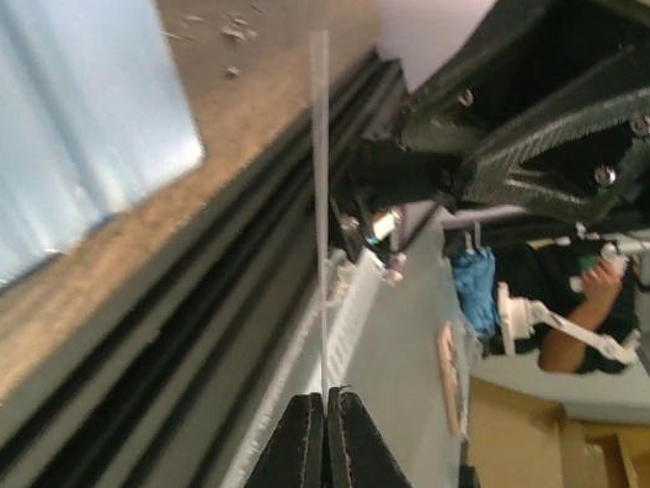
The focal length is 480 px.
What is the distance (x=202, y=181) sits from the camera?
235 millimetres

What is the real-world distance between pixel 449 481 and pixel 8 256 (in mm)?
629

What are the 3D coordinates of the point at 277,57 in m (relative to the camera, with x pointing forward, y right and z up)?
(0.330, -0.032, 0.128)

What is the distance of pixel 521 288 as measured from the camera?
146.2 cm

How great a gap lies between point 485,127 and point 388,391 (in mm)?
308

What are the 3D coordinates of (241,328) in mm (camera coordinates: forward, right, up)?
(247, -43, -43)

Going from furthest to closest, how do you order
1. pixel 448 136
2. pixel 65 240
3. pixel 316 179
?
pixel 316 179 > pixel 448 136 > pixel 65 240

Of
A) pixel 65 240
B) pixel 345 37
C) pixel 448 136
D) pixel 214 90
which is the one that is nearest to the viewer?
pixel 65 240

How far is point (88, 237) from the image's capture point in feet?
0.56

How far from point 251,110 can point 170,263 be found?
12.1cm

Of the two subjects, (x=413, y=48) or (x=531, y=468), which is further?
(x=531, y=468)

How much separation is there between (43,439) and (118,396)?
0.100ft

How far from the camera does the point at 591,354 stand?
4.769 feet

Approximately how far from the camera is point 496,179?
143 millimetres

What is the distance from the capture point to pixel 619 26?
157 mm

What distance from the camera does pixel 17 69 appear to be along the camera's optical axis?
14.3 centimetres

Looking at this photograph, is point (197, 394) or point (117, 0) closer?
point (117, 0)

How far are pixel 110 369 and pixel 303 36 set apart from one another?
297 mm

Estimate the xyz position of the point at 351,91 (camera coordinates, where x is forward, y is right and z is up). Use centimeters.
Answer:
(47.3, 2.6, 14.9)

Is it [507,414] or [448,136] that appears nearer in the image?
[448,136]

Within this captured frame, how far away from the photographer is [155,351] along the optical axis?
0.632ft

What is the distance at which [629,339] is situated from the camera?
1.36 meters

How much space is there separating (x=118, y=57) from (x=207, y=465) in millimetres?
170
